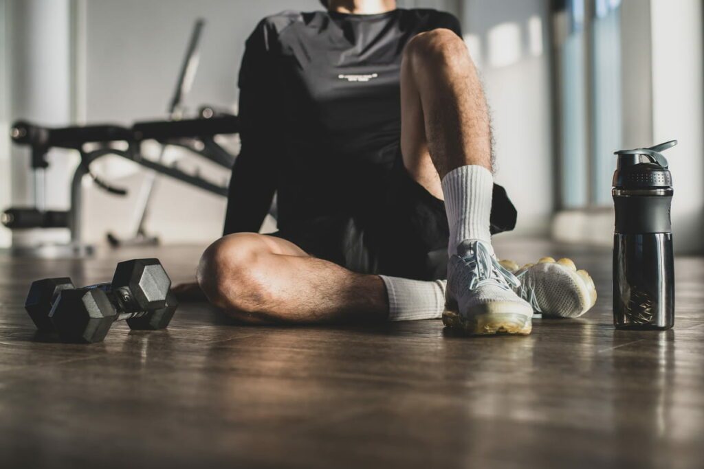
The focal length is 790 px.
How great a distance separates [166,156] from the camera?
6488 millimetres

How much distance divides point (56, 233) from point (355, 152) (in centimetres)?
404

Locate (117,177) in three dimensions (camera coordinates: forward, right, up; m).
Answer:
(6.75, -2.02, 0.49)

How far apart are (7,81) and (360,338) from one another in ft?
19.3

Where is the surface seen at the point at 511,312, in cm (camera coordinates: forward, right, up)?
(100, 20, -10)

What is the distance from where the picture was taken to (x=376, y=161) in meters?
1.38

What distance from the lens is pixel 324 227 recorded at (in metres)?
1.33

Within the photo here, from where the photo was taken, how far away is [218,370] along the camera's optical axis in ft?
2.68

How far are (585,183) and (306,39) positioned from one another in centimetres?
445

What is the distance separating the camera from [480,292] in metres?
1.01

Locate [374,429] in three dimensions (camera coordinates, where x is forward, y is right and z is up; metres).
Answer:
(0.56, 0.02, -0.14)

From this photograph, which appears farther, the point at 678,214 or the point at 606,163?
the point at 606,163

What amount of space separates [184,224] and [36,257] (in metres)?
2.75

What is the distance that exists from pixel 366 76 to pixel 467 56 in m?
0.30

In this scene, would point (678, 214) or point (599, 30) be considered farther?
point (599, 30)

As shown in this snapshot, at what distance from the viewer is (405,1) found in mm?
6398

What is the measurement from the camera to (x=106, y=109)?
6875 millimetres

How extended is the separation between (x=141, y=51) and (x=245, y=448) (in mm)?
6725

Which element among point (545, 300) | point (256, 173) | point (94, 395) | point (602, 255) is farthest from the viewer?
point (602, 255)

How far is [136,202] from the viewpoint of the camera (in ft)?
22.2

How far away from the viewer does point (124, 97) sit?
22.4 ft

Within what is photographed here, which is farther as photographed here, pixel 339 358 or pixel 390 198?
pixel 390 198

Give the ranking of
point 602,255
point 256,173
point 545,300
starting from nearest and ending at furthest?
point 545,300 → point 256,173 → point 602,255
